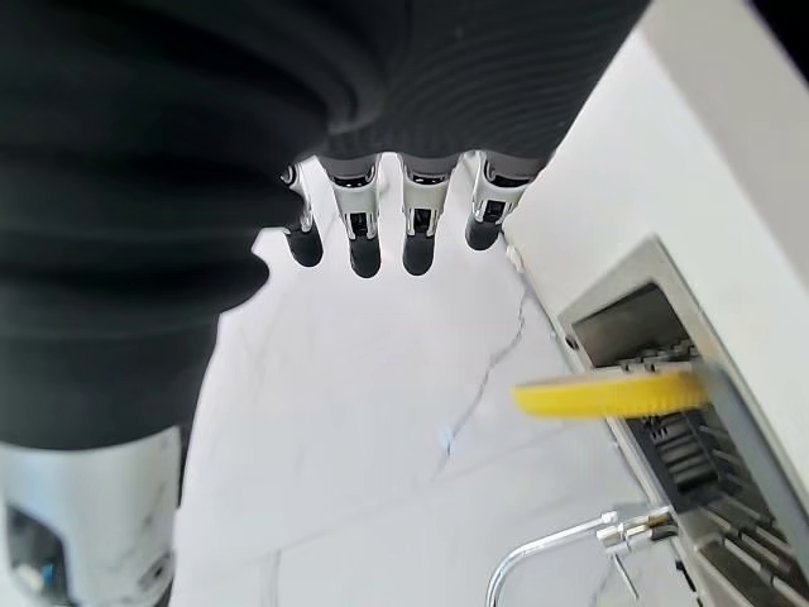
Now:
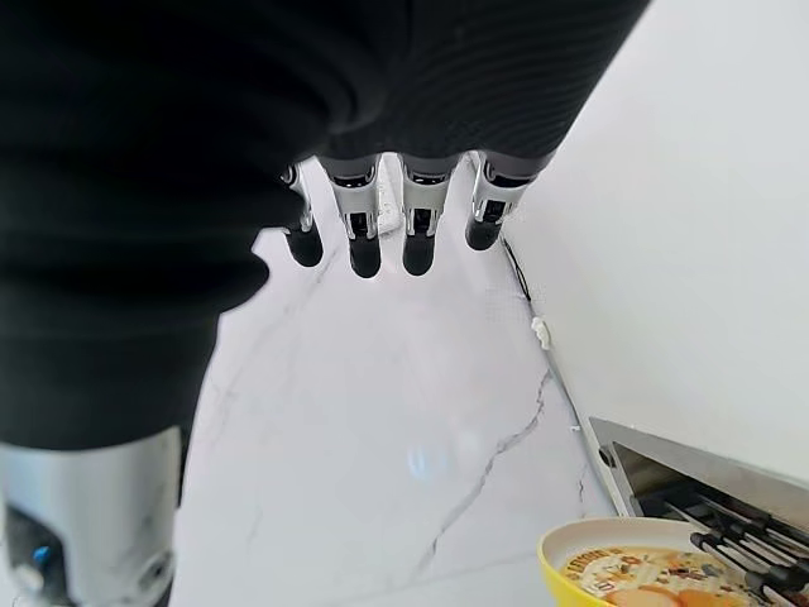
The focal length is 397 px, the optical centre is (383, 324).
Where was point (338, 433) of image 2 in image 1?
[355, 370]
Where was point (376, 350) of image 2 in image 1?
[378, 297]
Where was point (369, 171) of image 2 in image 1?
on the gripper
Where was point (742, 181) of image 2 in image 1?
hidden
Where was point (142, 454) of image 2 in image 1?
on the gripper
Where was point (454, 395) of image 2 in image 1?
[449, 323]
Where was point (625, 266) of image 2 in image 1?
hidden
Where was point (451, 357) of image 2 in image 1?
[443, 292]
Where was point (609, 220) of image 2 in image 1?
hidden
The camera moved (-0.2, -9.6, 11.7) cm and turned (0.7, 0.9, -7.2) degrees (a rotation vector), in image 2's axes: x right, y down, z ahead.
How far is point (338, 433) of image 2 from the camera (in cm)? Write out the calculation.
In image 1: (355, 370)
Lens distortion: small
With the camera's turn undone = (355, 370) rotated by (-0.7, -0.9, 7.2) degrees = (343, 371)
Shift in y = 371 − 433 = -62 px
Pixels from centre = 371 − 324 = 47 px
Depth = (focal length × move down − pixels from centre × move ahead) ÷ shift = (397 × (-9.6) − 47 × 11.7) ÷ (-62) = (-3811.2 − 549.9) ÷ (-62) = -4361.1 ÷ (-62) = 70.3 cm
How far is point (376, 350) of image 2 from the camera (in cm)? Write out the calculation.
In image 1: (378, 297)
Lens distortion: small
With the camera's turn undone = (378, 297) rotated by (-0.7, -0.9, 7.2) degrees = (375, 301)
Shift in y = 301 − 350 = -49 px
Pixels from centre = 301 − 324 = -23 px
Depth = (focal length × move down − pixels from centre × move ahead) ÷ shift = (397 × (-9.6) − (-23) × 11.7) ÷ (-49) = (-3811.2 − (-269.1)) ÷ (-49) = -3542.1 ÷ (-49) = 72.3 cm
